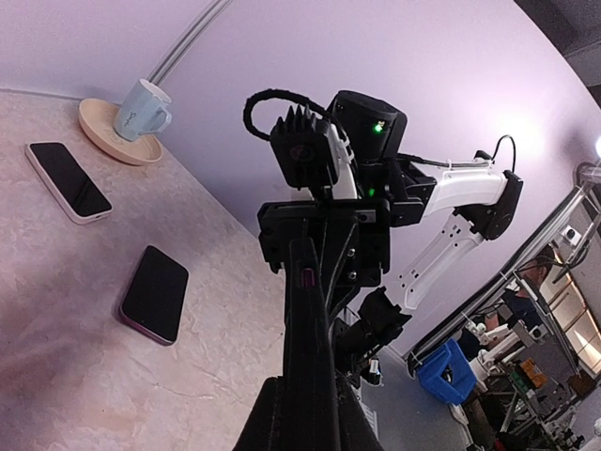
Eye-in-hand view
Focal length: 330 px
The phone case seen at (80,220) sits 0.367 m from the gripper's fingertips.
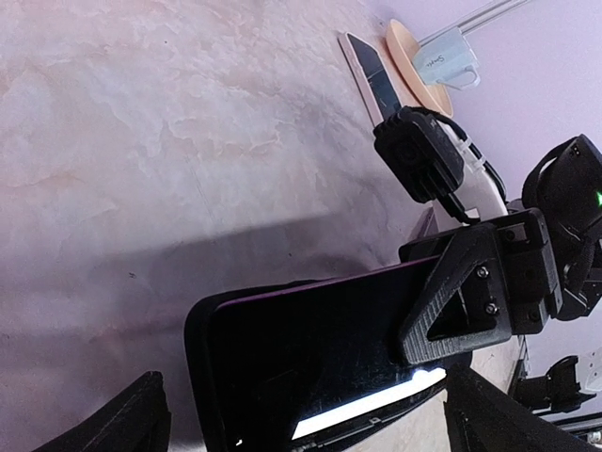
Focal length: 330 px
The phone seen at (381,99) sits 0.313 m from the gripper's fingertips.
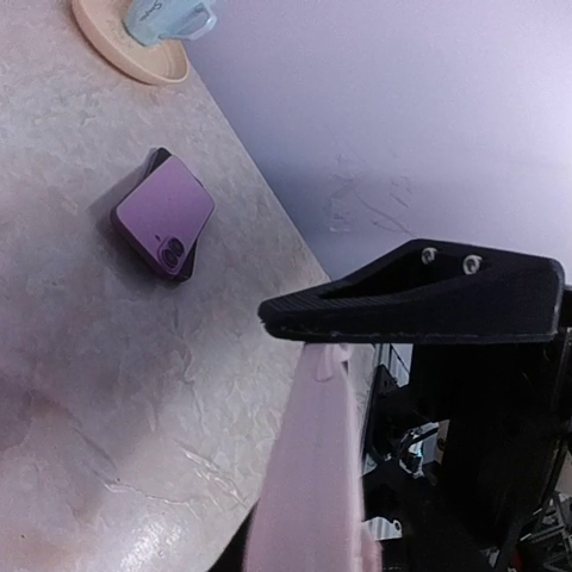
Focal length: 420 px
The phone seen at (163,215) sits 0.294 m from the gripper's fingertips.
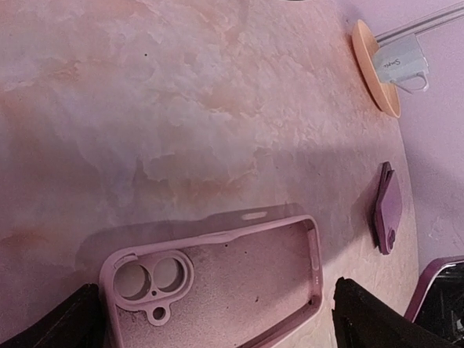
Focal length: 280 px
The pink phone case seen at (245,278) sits 0.058 m from the gripper's fingertips.
